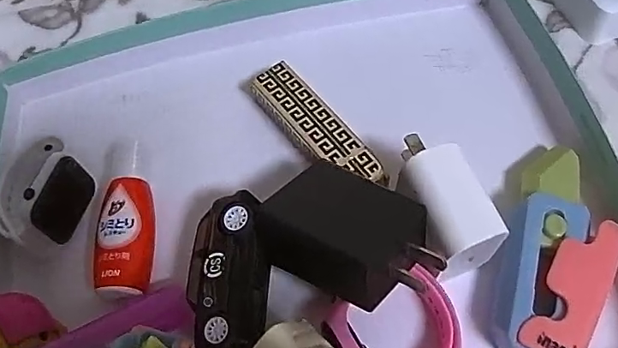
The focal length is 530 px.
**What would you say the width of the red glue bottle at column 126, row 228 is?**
1.0in.

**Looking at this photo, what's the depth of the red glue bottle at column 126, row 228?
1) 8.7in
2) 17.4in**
1)

